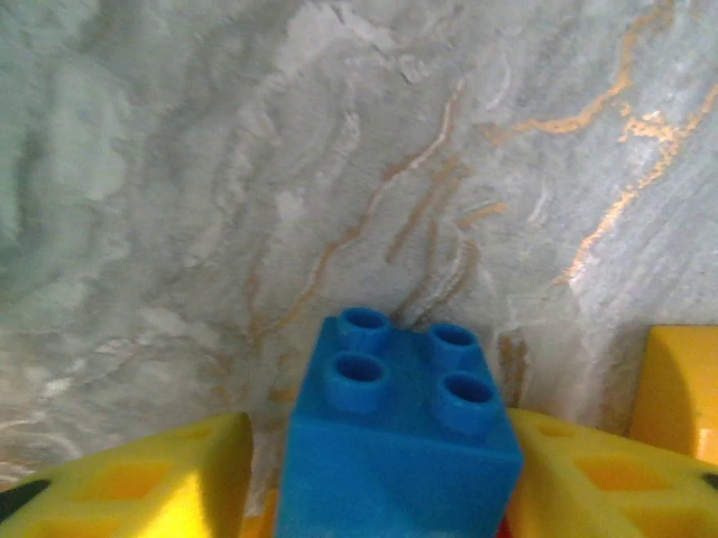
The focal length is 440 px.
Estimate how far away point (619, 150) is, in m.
0.074
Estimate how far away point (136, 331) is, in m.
0.091
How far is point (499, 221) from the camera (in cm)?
7.9
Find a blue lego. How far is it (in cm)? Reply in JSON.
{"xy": [402, 445], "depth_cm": 5.8}
